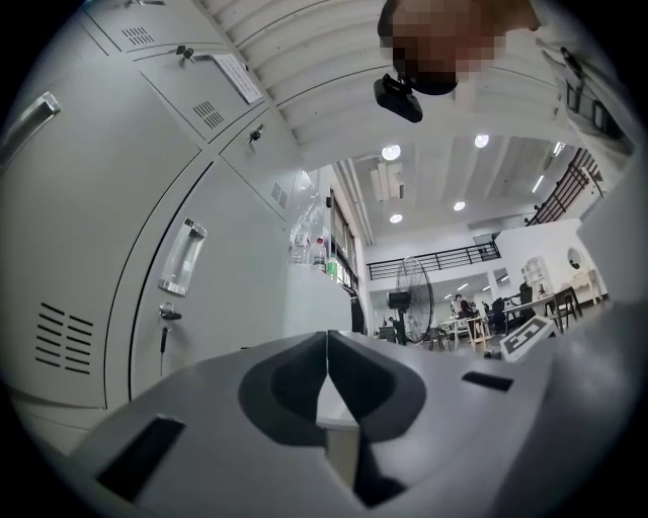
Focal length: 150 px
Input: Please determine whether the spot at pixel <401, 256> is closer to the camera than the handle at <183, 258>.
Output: nope
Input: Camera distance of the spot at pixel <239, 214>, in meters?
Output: 0.282m
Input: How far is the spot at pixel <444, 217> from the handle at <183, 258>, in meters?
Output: 7.679m
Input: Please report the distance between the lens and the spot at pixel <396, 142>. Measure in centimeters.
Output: 116.2cm
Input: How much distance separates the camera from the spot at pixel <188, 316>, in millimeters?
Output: 158mm
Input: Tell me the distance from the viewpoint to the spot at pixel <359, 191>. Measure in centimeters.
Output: 484.6cm
